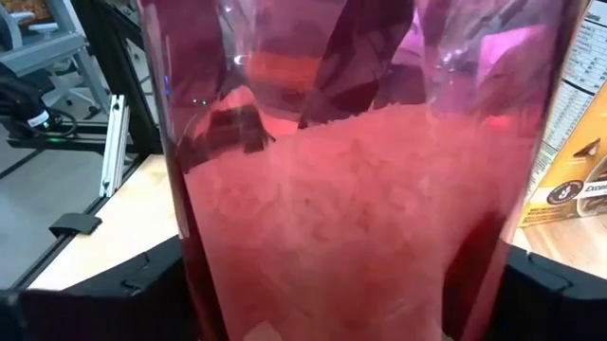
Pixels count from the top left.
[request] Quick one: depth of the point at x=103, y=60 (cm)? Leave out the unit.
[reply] 42.4
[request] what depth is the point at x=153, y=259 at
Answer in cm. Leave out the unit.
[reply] 7.1
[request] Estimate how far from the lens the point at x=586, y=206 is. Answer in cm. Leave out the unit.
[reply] 35.1
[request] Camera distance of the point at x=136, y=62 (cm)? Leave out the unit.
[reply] 44.0
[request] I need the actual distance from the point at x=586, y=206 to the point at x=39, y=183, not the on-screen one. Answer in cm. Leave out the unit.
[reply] 256.0
